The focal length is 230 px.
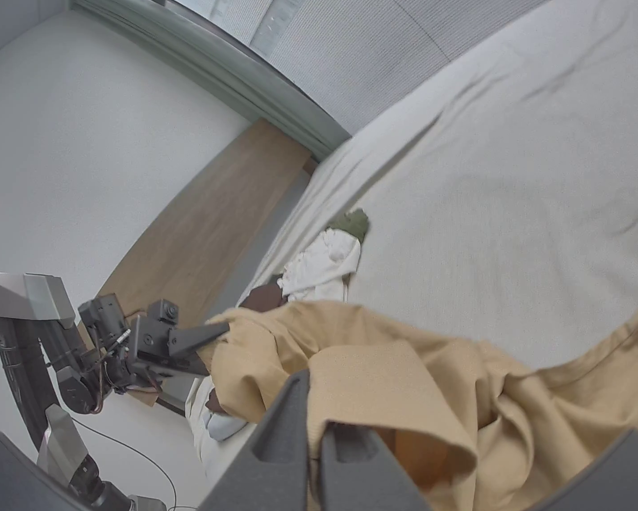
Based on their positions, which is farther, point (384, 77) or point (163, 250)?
point (384, 77)

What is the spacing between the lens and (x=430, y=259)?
28.3 cm

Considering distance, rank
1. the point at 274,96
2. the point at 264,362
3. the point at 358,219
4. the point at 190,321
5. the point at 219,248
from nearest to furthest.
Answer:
1. the point at 264,362
2. the point at 358,219
3. the point at 190,321
4. the point at 219,248
5. the point at 274,96

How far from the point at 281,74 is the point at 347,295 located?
1342 mm

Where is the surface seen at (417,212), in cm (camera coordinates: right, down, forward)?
(16.1, -7.0, 35.9)

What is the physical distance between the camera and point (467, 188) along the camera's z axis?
289 mm

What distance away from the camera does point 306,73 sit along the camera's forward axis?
105.8 cm

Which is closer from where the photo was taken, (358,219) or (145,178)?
(358,219)

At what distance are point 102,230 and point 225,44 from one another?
1094mm

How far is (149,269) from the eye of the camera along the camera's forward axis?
765 mm

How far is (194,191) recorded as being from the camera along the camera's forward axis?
36.74 inches

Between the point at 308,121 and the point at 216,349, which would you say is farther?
the point at 308,121

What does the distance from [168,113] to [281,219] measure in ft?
2.85

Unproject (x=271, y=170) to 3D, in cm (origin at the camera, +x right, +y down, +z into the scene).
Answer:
(-25.0, -45.3, 117.3)

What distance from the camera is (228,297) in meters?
0.92

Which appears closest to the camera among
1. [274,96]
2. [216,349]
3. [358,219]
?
[216,349]

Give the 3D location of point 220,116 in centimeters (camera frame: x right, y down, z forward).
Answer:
(-58.0, -82.7, 117.6)

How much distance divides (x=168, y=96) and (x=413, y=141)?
4.427ft

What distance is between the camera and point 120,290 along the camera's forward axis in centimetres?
68.8

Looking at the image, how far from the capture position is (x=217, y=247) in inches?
36.63

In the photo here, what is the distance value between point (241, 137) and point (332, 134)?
0.50 m

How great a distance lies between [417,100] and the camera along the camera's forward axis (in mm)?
691

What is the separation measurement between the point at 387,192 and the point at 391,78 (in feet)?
2.87
